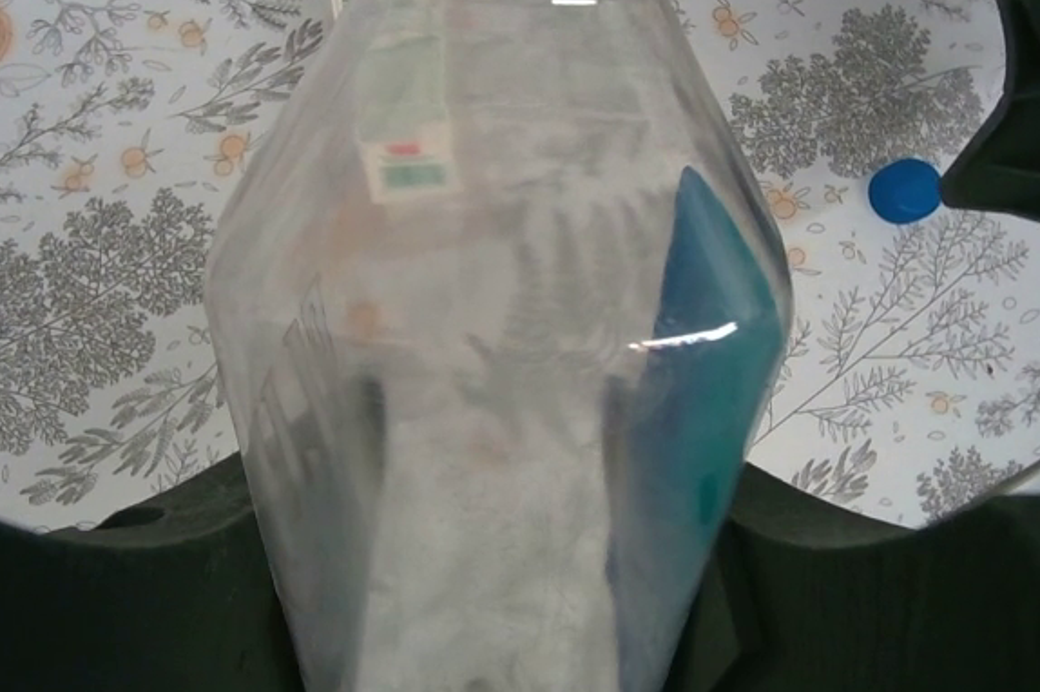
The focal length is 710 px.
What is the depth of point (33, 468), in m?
0.319
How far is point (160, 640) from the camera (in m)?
0.056
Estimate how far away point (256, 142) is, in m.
0.343
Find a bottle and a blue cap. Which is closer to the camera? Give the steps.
Bottle: at (459, 511), depth ≈ 5.5 cm
Blue cap: at (905, 189), depth ≈ 33.4 cm
Depths: 5.5 < 33.4
Closer to the camera: bottle
